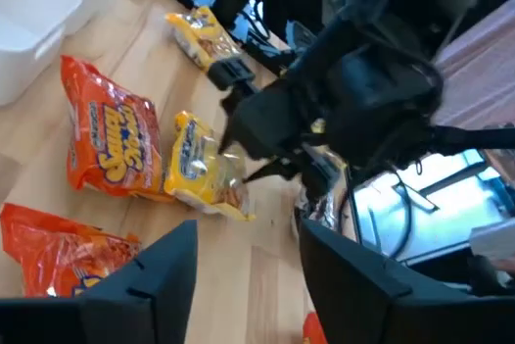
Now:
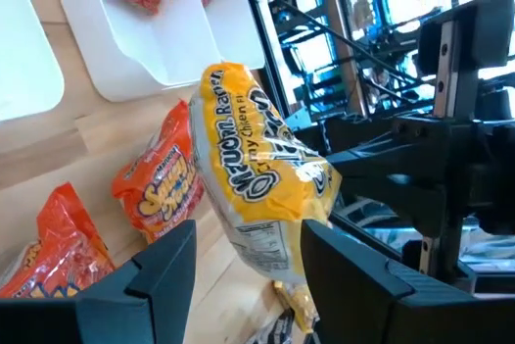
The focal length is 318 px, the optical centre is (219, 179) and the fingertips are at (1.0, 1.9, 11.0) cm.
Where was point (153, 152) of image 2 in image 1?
[76, 126]
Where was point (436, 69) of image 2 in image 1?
out of view
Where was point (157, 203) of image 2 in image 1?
[119, 163]
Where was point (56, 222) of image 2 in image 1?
[24, 241]
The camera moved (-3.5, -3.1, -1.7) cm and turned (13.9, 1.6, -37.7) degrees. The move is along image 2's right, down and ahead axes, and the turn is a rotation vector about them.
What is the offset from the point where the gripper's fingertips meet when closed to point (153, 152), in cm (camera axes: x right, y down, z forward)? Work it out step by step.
In image 1: (76, 126)
Lens distortion: small
With the camera's turn undone = (76, 126) rotated by (-13.9, -1.6, 37.7) degrees = (109, 122)
Parallax in x = 109 - 153 = -44 px
Pixels from centre = 109 - 219 = -110 px
Depth = (focal length × move right - pixels from centre × move ahead) / parallax = (318 × (-3.5) - (-110) × (-1.7)) / (-44) = (-1113 - 187) / (-44) = -1300 / (-44) = 29.5 cm
Right of the camera = (x - centre x) × depth / focal length = (153 - 219) × 29.5 / 318 = -6.1 cm
Down from the camera = (y - centre y) × depth / focal length = (152 - 179) × 29.5 / 318 = -2.5 cm
From the fingertips = (right, down, depth) - fingertips = (-6.1, -2.5, 29.5) - (1.0, 1.9, 11.0) = (-7.1, -4.4, 18.5) cm
Between the fingers? no
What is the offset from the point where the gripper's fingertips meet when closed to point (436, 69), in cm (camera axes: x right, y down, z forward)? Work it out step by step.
In image 1: out of view, so can't triangulate
Depth by eye ≈ 19.7 cm
Right of the camera ≈ 13.6 cm
Down from the camera ≈ -6.9 cm
From the fingertips = (right, down, depth) - fingertips = (13.6, -6.9, 19.7) - (1.0, 1.9, 11.0) = (12.6, -8.8, 8.7) cm
Between the fingers? no
